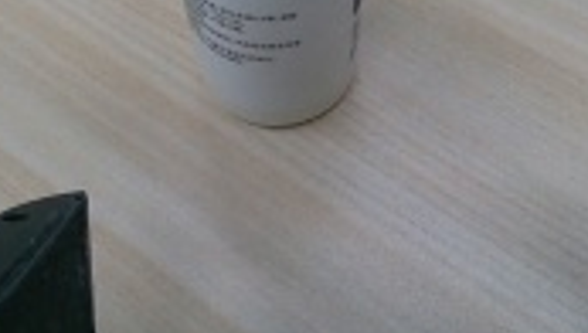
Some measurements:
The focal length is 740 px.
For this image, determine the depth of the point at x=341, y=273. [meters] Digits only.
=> 0.13
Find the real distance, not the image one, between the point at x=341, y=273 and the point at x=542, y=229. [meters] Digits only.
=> 0.04
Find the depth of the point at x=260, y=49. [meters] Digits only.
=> 0.12
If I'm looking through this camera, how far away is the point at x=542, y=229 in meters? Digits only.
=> 0.13
